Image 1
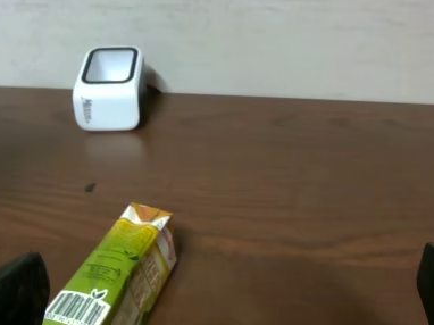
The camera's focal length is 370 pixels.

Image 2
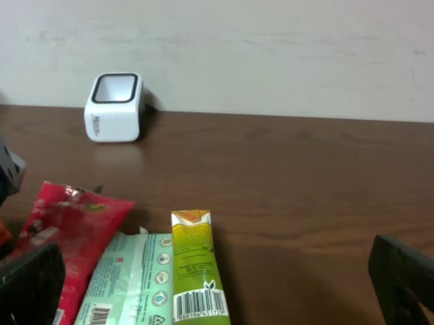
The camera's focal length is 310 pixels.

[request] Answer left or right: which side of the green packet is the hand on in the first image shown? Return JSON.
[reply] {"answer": "right"}
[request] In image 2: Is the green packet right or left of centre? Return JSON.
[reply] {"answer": "left"}
